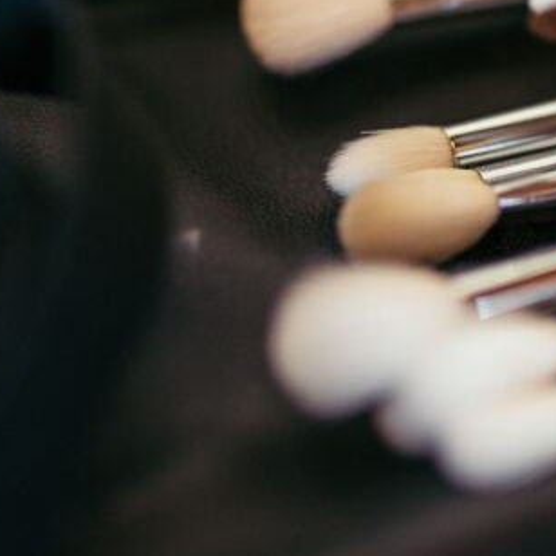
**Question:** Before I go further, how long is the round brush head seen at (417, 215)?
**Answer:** 0.018 m.

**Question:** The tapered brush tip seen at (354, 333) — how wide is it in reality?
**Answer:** 0.015 m.

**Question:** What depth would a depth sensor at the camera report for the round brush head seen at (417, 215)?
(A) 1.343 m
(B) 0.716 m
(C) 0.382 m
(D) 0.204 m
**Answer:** (D)

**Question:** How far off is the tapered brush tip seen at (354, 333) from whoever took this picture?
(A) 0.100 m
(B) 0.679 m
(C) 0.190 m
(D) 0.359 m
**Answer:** (C)

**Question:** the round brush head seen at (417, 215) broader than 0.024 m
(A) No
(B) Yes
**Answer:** (A)

